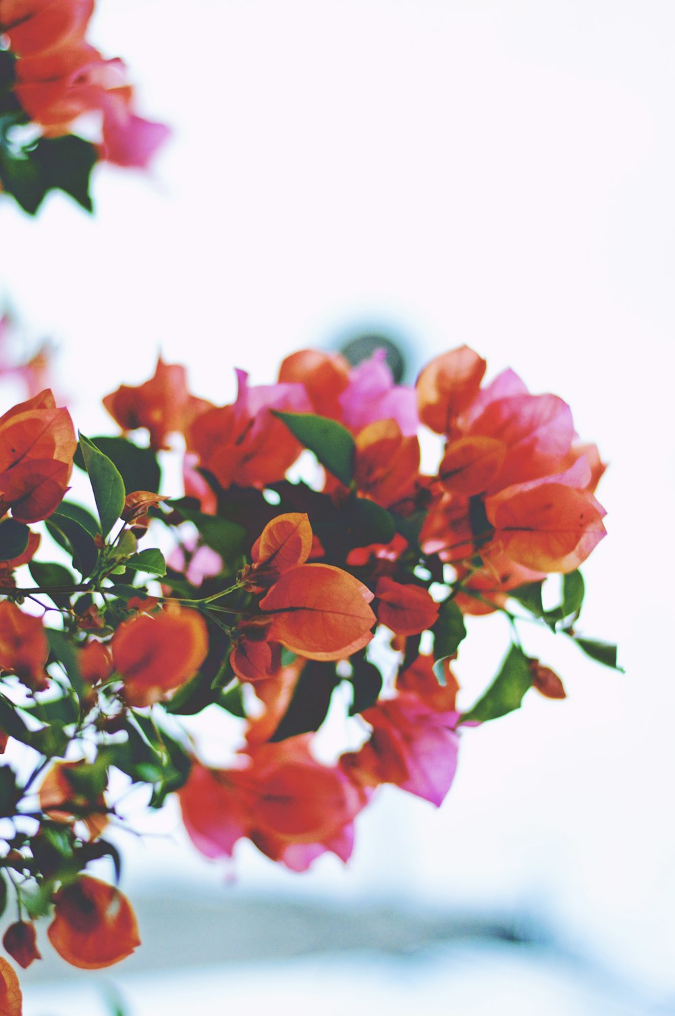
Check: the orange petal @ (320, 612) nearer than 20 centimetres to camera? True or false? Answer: false
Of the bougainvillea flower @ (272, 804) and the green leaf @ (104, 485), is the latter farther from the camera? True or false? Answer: false
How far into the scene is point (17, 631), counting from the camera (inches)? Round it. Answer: 11
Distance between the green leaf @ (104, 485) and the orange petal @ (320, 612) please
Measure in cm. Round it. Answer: 7
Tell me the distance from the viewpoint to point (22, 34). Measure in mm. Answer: 377
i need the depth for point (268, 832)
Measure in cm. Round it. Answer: 36
